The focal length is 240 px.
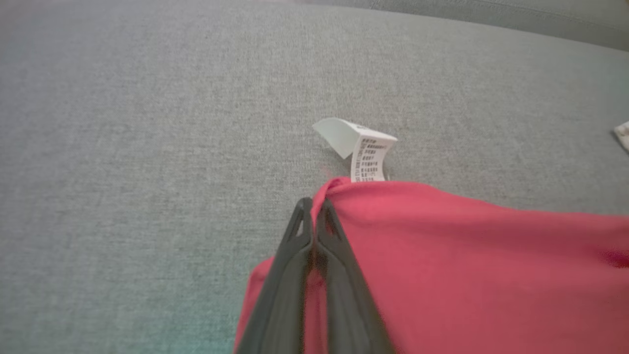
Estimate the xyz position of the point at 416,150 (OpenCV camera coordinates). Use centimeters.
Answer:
(5.9, -2.1, 13.7)

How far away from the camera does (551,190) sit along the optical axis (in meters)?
0.135

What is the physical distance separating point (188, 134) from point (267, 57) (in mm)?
78

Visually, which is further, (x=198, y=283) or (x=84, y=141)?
(x=84, y=141)

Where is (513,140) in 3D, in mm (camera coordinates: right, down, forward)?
(126, -30, 148)

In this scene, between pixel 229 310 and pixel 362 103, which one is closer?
pixel 229 310

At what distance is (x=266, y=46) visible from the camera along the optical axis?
169 millimetres

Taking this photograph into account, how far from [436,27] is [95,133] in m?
0.266

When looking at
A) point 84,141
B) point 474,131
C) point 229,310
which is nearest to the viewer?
point 229,310

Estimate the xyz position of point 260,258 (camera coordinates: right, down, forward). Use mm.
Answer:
(-23, 31, 104)

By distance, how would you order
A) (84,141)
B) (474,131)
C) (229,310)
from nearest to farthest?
(229,310)
(84,141)
(474,131)

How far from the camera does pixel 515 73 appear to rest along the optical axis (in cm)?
18.4

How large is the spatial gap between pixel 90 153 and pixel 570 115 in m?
0.310

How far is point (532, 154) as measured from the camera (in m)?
0.145

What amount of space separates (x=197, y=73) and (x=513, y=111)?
0.213 metres

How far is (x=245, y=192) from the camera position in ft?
0.384

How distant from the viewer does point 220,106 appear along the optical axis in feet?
0.456

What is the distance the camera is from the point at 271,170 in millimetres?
123

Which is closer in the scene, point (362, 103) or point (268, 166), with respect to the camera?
point (268, 166)

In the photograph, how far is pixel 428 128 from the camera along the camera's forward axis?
146 millimetres

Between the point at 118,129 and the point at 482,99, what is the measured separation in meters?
0.228

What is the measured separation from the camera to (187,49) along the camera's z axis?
16.1 cm

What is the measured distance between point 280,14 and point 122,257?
20.0 centimetres
